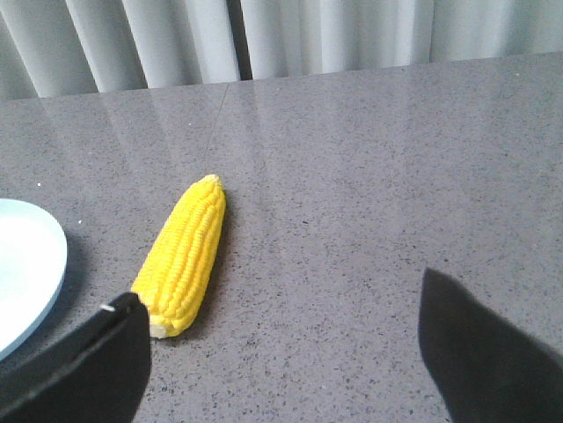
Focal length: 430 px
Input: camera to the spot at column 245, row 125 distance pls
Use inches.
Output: Close to 22.8 inches.
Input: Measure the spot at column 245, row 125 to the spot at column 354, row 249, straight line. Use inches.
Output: About 10.8 inches apart.
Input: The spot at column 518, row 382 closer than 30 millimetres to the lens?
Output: no
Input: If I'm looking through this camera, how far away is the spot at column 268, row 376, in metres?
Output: I'd estimate 0.288 metres.
